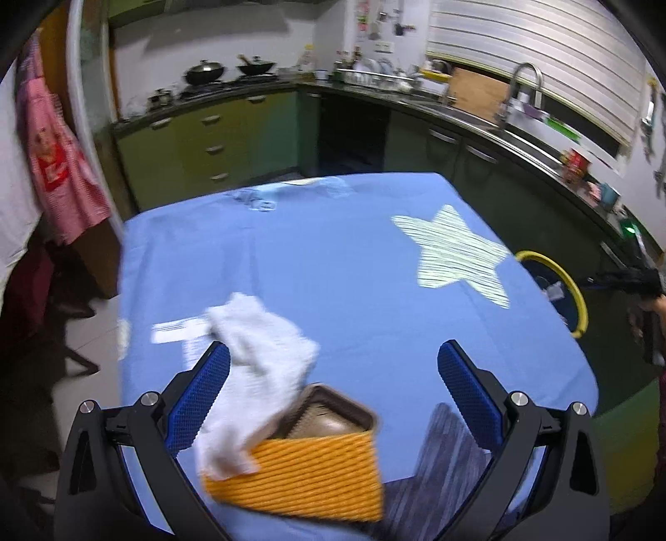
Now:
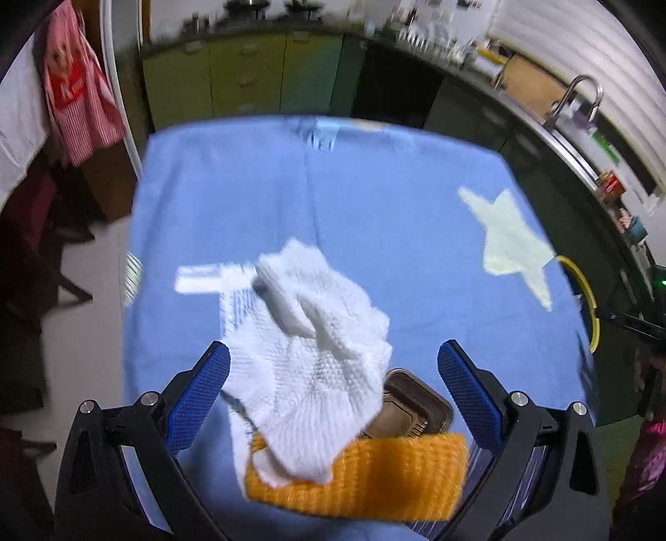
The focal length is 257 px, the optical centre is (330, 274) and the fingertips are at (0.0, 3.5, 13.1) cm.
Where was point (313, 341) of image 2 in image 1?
[246, 368]
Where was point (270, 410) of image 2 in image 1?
[220, 423]
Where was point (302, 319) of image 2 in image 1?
[237, 351]
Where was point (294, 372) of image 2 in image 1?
[234, 393]
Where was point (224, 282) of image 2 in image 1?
[187, 332]
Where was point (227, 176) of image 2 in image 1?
[187, 248]
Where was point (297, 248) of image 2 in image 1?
[238, 299]
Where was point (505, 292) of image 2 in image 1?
[447, 301]
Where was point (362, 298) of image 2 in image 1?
[292, 330]
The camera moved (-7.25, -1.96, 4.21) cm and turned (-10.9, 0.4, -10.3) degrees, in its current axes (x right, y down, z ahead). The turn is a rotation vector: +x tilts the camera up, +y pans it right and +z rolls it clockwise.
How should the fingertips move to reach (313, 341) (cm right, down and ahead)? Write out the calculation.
In image 1: (246, 368)
Lens distortion: too large to triangulate
Depth by eye ≈ 18.2 cm
Right of the camera ≈ -1.3 cm
Down from the camera ≈ 4.9 cm
Offset = (right, down, depth) − fingertips = (-1.3, 4.9, 18.2) − (0.0, 3.5, 13.1) = (-1.3, 1.4, 5.1) cm
Between the fingers? no
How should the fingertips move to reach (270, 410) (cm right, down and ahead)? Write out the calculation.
In image 1: (220, 423)
Lens distortion: too large to triangulate
Depth by eye ≈ 15.9 cm
Right of the camera ≈ -4.2 cm
Down from the camera ≈ 9.5 cm
Offset = (right, down, depth) − fingertips = (-4.2, 9.5, 15.9) − (0.0, 3.5, 13.1) = (-4.2, 6.0, 2.8) cm
Between the fingers? no
